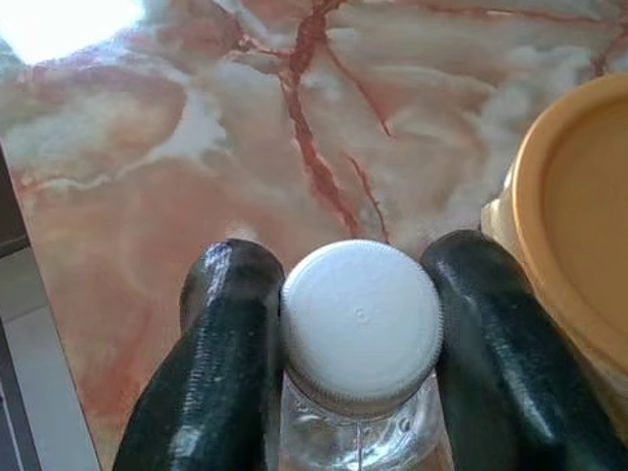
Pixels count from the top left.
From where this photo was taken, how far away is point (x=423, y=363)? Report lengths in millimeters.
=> 82 millimetres.
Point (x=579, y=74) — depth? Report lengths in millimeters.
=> 290 millimetres.
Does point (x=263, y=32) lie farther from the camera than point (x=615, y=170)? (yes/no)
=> Yes.
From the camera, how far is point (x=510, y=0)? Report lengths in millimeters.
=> 317 millimetres.
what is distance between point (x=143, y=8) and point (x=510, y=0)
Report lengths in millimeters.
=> 215 millimetres.
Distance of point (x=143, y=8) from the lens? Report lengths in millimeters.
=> 323 millimetres.
